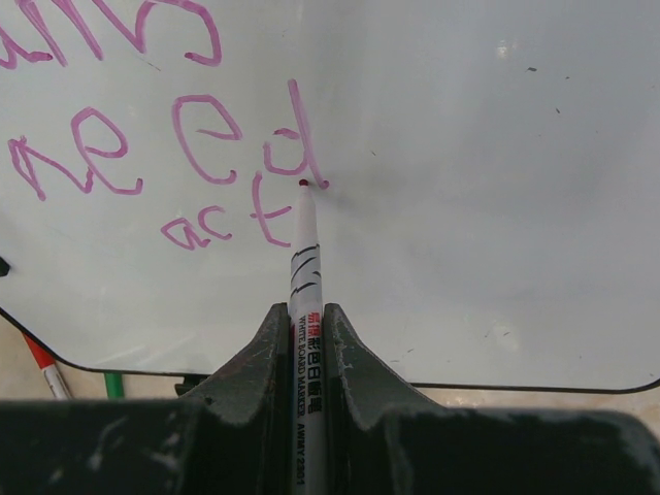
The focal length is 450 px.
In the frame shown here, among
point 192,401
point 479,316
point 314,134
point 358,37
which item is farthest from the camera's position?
point 479,316

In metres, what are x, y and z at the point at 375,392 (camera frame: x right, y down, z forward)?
(0.008, 0.025, 0.076)

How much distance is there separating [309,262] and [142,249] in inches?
4.48

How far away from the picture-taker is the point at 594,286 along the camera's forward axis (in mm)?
208

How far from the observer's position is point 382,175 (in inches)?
6.60

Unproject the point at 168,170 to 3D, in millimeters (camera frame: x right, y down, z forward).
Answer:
(-64, -30, 175)

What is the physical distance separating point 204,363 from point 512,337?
203mm

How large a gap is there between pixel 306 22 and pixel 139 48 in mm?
53

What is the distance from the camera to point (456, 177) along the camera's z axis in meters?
0.17

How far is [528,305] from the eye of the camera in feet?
0.74

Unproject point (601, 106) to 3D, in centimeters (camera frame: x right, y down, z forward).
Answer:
(8.4, -4.4, 13.8)

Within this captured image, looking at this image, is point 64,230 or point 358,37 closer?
point 358,37

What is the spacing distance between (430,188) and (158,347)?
221mm

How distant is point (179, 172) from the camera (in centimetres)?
17.5

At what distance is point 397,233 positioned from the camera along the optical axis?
19.2 centimetres

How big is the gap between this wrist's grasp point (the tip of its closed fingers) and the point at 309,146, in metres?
0.06

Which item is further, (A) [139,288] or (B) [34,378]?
(B) [34,378]

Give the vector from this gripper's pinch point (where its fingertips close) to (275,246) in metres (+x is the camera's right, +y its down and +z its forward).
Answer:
(-0.019, -0.022, 0.057)

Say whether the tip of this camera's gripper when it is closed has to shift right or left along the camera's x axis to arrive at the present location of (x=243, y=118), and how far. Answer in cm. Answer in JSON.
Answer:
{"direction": "left", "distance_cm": 2.3}

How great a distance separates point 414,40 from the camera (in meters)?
0.13

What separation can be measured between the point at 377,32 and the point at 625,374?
263mm

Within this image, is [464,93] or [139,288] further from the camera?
[139,288]

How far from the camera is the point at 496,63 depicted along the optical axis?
5.14 inches

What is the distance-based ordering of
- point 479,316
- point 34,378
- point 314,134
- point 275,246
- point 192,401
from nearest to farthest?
1. point 192,401
2. point 314,134
3. point 275,246
4. point 479,316
5. point 34,378

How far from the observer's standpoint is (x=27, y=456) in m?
0.03

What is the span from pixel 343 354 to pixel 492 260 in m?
0.13

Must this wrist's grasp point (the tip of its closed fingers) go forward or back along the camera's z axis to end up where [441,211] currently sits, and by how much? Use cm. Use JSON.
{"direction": "forward", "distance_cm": 3.1}
